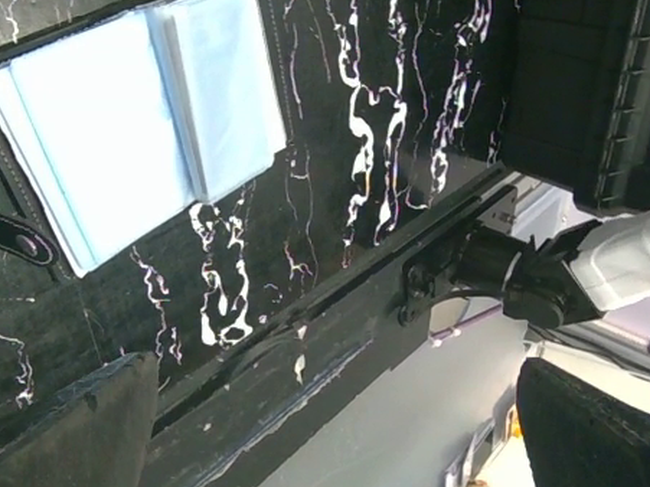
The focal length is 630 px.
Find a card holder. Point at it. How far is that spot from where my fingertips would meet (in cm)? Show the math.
Where the fingertips would meet: at (333, 364), depth ≈ 14.9 cm
Card holder: at (64, 215), depth ≈ 26.9 cm
Forward = object depth - fingertip depth = 26.9 - 14.9 = 12.0 cm
Right of the fingertips ≈ -11.8 cm
Down from the fingertips ≈ -5.0 cm
Distance = sqrt(forward^2 + right^2 + down^2) = sqrt(12.0^2 + (-11.8)^2 + (-5.0)^2) = 17.6 cm
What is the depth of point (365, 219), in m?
0.47
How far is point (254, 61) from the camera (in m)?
0.32
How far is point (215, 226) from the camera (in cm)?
35.4
